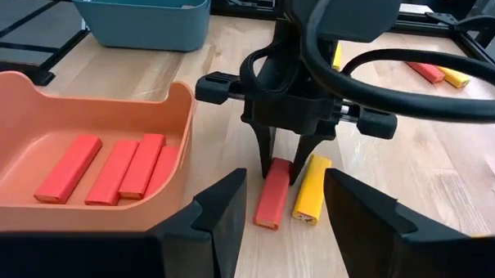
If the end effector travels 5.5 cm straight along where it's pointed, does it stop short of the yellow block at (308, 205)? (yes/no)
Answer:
yes
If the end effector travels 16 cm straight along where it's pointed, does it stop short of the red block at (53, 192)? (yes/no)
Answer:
no
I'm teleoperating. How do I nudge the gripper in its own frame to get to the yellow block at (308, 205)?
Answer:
right: 3.2 cm, down: 10.0 cm and forward: 11.8 cm
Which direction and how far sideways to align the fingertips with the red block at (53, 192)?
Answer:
left: 20.5 cm
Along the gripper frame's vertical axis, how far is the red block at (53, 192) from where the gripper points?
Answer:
down: 8.2 cm
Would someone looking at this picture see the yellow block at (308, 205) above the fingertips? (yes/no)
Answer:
no
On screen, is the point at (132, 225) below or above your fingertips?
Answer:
below
